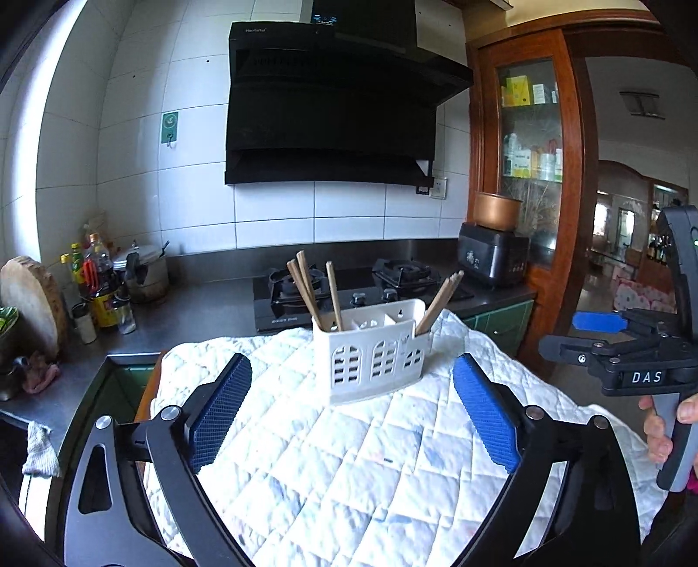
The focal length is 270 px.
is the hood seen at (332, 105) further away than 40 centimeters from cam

yes

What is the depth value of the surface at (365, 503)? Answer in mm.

242 millimeters

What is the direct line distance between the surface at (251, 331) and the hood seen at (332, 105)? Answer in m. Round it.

0.86 meters

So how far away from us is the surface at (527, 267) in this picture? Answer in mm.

1063 millimeters

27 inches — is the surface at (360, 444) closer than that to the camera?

yes

